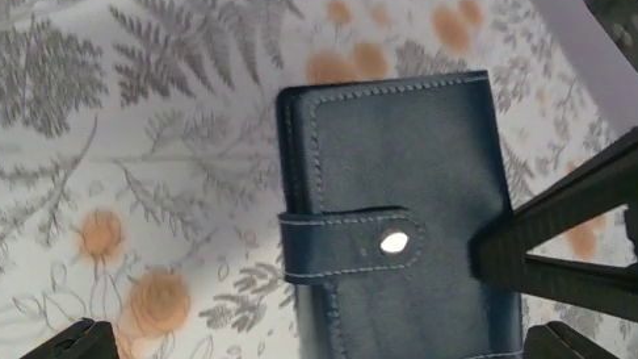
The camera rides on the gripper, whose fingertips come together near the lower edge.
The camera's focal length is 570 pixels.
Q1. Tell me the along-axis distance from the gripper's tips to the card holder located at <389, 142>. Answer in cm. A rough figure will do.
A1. 10 centimetres

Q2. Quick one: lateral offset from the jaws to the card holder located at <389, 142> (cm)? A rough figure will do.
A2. right 2 centimetres

